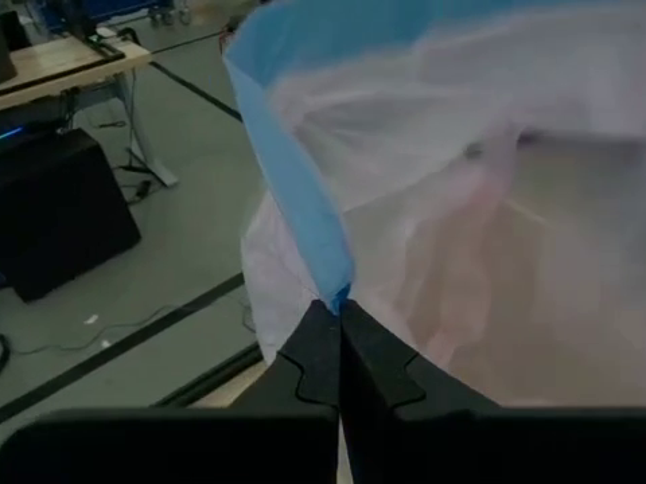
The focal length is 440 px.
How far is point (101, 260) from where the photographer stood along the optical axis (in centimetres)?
208.3

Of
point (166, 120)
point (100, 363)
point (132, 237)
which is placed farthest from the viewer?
point (166, 120)

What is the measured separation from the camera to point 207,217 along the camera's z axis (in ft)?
7.706

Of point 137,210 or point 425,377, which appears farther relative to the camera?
point 137,210

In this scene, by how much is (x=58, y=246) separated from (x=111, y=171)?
416 mm

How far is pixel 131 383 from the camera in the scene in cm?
159.5

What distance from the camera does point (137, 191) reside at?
251.7cm

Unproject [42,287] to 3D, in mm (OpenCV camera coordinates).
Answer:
(-1295, 208, 1928)

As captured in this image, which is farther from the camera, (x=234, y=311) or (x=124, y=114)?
(x=124, y=114)

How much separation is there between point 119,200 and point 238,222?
59.9 cm

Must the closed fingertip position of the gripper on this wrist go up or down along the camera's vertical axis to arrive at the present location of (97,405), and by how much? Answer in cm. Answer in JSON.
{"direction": "down", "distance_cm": 57.7}

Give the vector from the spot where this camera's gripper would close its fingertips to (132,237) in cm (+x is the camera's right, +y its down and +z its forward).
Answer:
(-96.9, -4.4, 204.0)

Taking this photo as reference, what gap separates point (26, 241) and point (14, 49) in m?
1.150

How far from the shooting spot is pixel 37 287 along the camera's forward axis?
1912 mm

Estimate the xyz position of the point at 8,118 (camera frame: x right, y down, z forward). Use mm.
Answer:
(-1458, -572, 1930)

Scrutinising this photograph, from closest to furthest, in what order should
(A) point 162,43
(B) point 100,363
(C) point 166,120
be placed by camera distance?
(B) point 100,363
(C) point 166,120
(A) point 162,43

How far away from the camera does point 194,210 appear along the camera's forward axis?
2398 millimetres

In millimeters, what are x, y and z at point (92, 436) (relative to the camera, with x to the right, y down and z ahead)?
(-18, 16, 33)

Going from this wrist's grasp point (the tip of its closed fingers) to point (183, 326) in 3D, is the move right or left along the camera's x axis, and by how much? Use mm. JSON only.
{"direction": "left", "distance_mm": 589}

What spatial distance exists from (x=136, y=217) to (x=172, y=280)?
606 mm

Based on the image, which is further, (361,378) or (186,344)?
(186,344)

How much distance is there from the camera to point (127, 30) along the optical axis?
2417 mm

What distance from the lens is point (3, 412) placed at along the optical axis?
152.4cm

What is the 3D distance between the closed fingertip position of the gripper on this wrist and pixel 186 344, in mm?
1746

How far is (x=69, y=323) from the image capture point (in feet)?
5.994

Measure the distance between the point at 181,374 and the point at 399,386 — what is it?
1713 millimetres

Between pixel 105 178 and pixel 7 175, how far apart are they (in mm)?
374
